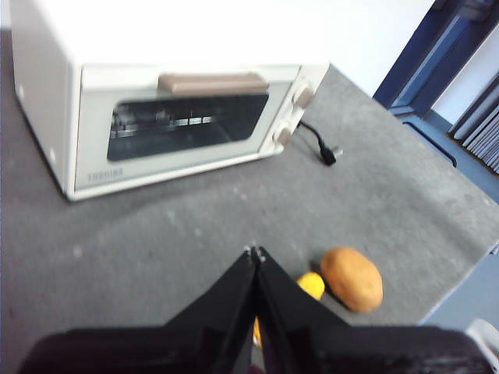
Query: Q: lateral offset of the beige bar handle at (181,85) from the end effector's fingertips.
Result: For the beige bar handle at (181,85): 7.6 centimetres to the left.
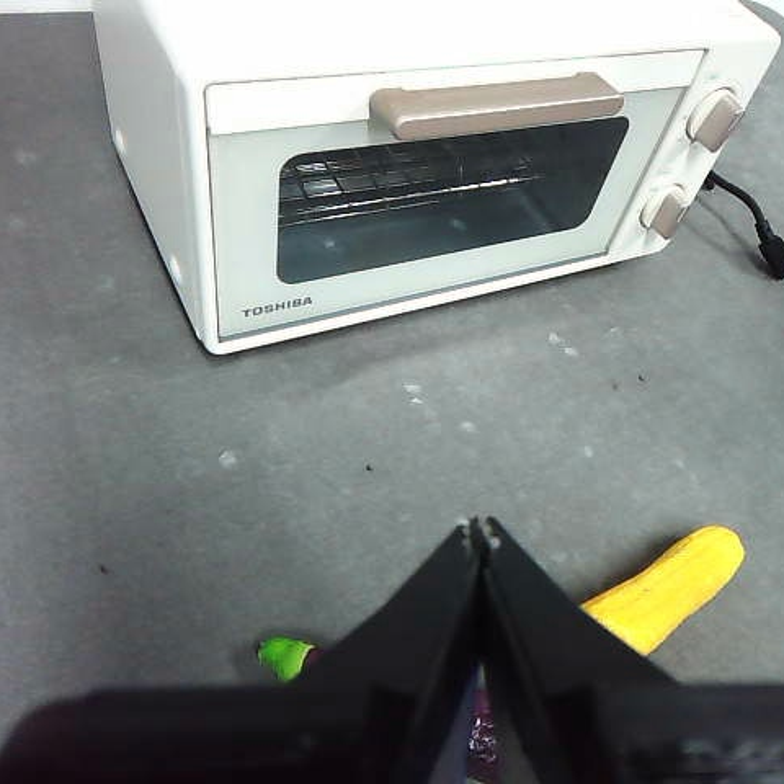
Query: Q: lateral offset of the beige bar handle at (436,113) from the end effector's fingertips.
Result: For the beige bar handle at (436,113): 2.1 centimetres to the left.
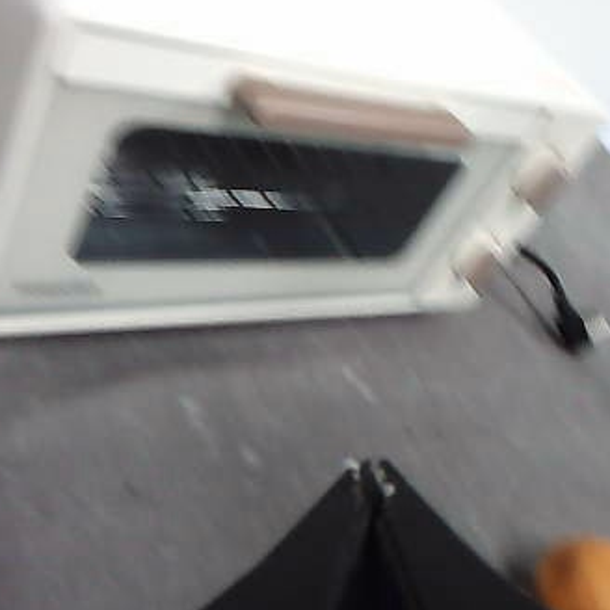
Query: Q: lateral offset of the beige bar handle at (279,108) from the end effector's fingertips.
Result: For the beige bar handle at (279,108): 4.0 centimetres to the left.
